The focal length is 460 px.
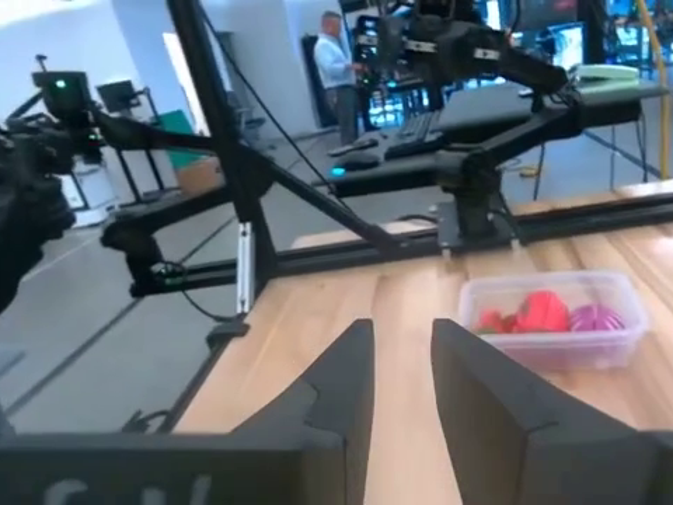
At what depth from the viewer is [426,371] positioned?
482 mm

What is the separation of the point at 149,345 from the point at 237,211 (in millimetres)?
2071

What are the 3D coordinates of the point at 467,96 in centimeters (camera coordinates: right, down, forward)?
(37.0, -44.0, 125.8)

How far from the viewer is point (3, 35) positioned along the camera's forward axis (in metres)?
5.143

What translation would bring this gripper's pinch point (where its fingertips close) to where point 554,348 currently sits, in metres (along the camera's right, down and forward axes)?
(0.187, 0.071, 0.303)

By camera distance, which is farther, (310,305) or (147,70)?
(147,70)

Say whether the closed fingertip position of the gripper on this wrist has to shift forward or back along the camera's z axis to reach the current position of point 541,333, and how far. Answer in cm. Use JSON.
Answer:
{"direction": "forward", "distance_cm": 30.4}

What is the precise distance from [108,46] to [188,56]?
5733 mm

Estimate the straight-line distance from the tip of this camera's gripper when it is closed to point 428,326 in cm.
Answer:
46.6

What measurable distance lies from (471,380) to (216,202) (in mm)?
773

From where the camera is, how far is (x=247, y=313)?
71.2 centimetres

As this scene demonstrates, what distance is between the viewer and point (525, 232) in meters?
0.703

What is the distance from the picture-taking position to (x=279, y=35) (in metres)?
5.522

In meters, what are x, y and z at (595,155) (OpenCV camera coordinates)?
(2.178, -0.820, 3.675)

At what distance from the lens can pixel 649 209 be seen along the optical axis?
2.204 ft

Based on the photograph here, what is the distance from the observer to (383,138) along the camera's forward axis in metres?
1.271

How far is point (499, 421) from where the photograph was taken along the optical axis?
6.7 cm

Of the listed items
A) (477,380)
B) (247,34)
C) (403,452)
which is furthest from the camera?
(247,34)

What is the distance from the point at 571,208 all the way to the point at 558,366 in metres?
0.397

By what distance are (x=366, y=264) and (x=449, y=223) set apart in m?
0.162

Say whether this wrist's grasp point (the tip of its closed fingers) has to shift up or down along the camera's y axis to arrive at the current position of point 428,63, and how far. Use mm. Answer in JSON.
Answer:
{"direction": "up", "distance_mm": 248}

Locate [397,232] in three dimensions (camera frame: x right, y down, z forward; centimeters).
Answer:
(11.9, -3.9, 87.7)

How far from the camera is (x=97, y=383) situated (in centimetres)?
230.5

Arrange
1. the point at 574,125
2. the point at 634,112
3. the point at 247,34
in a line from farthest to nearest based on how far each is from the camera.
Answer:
the point at 247,34 → the point at 634,112 → the point at 574,125

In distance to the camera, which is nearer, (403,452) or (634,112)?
(403,452)

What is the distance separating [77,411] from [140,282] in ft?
5.329

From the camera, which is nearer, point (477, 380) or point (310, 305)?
point (477, 380)
